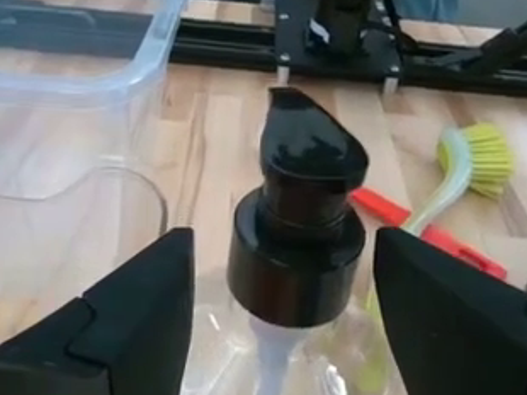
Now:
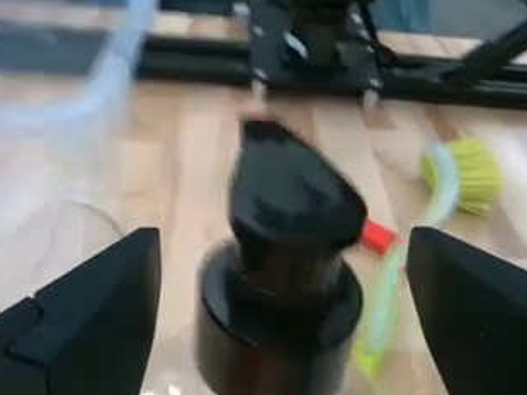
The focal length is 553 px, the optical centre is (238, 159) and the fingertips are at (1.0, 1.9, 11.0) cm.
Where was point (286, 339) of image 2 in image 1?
[303, 259]
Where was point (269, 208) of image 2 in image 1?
[292, 156]
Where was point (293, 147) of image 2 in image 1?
[312, 111]
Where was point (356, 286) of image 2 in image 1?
[360, 228]
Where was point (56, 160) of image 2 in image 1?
[100, 129]
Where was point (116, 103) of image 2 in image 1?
[154, 80]
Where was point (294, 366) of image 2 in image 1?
[308, 281]
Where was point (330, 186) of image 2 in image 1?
[342, 142]
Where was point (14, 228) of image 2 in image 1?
[61, 190]
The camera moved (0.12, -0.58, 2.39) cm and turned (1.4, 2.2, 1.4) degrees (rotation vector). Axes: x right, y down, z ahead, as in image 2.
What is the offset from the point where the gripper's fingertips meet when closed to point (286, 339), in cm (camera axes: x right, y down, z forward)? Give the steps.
In image 1: (303, 259)
Lens distortion: small
With the camera's turn undone = (303, 259) rotated by (-1.4, -2.2, -1.4) degrees = (284, 271)
Shift in y = 271 − 339 = -68 px
Pixels from centre = 271 − 159 = 112 px
Depth = (focal length × move down − pixels from centre × move ahead) / shift = (553 × (-0.58) − 112 × 2.39) / (-68) = (-320.74 − 267.68) / (-68) = -588.42 / (-68) = 8.7 cm
Right of the camera = (x − centre x) × depth / focal length = (286 − 238) × 8.7 / 553 = 0.8 cm
Down from the camera = (y − centre y) × depth / focal length = (339 − 159) × 8.7 / 553 = 2.8 cm
From the fingertips = (right, down, depth) − fingertips = (0.8, 2.8, 8.7) − (1.0, 1.9, 11.0) = (-0.2, 0.9, -2.3) cm
Between the fingers? yes
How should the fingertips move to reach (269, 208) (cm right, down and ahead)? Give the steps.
In image 1: (292, 156)
Lens distortion: small
With the camera's turn undone = (292, 156) rotated by (-1.4, -2.2, -1.4) degrees = (271, 168)
Shift in y = 168 − 208 = -40 px
Pixels from centre = 168 − 159 = 9 px
Depth = (focal length × move down − pixels from centre × move ahead) / shift = (553 × (-0.58) − 9 × 2.39) / (-40) = (-320.74 − 21.51) / (-40) = -342.25 / (-40) = 8.6 cm
Right of the camera = (x − centre x) × depth / focal length = (269 − 238) × 8.6 / 553 = 0.5 cm
Down from the camera = (y − centre y) × depth / focal length = (208 − 159) × 8.6 / 553 = 0.8 cm
From the fingertips = (right, down, depth) − fingertips = (0.5, 0.8, 8.6) − (1.0, 1.9, 11.0) = (-0.5, -1.1, -2.4) cm
Between the fingers? no
